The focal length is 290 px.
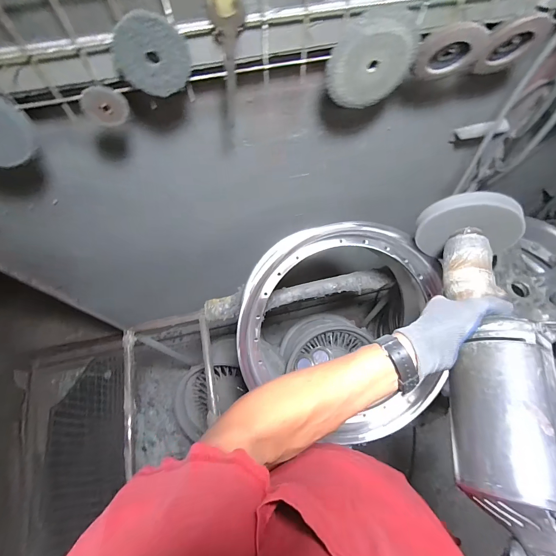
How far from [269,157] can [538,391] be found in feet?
2.27

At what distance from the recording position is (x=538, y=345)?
1.056ft

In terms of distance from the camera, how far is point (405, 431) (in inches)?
42.51

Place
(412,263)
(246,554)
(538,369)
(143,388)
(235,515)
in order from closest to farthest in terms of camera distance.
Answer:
(246,554) < (235,515) < (538,369) < (412,263) < (143,388)

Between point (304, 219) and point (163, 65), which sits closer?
point (163, 65)

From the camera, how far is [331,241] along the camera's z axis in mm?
560

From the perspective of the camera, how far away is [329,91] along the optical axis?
0.46 metres

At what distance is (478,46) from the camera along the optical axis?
0.42 metres

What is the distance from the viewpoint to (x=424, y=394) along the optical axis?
0.57 meters

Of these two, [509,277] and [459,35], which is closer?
[459,35]

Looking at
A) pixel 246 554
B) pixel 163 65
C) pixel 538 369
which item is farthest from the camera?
pixel 163 65

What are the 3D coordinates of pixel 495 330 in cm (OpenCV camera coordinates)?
(25.6, 6.1, 34.3)

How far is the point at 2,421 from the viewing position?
122.1 centimetres

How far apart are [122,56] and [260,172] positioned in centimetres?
44.7

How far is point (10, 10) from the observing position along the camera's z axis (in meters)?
0.30

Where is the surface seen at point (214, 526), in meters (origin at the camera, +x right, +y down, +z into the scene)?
(-0.039, 0.153, 0.179)

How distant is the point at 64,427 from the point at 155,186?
1.10 metres

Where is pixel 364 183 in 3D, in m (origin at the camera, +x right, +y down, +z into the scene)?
(0.243, -0.264, 0.815)

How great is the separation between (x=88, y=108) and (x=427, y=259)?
582 millimetres

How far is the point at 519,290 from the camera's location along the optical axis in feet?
2.83

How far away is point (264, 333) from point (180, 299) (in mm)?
574

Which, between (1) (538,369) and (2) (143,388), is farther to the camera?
(2) (143,388)

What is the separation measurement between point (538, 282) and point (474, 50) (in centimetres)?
69.5
